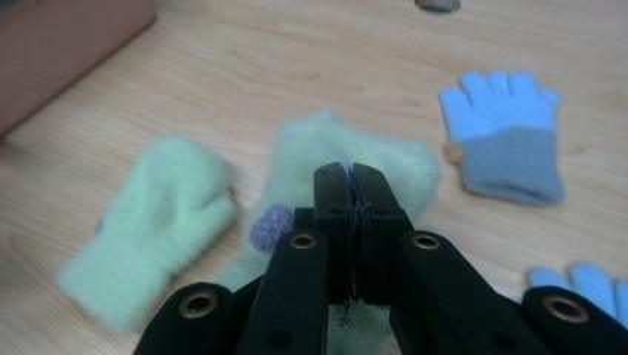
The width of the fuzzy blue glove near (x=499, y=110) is 0.071 m.
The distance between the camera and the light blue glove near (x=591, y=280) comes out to 0.172 m.
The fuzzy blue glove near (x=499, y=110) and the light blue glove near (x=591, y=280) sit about 0.127 m from each other.
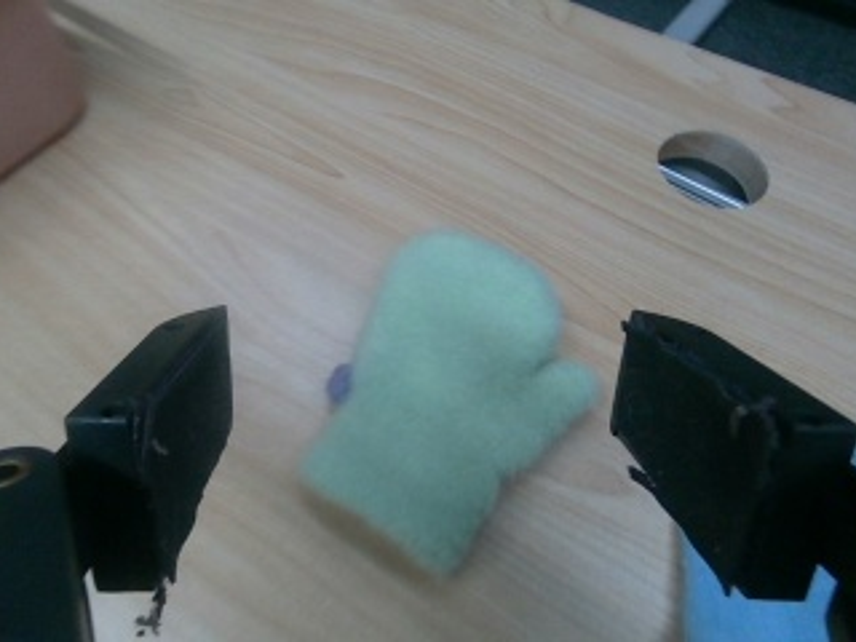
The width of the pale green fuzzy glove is 0.071 m.
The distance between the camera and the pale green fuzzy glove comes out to 0.194 m.
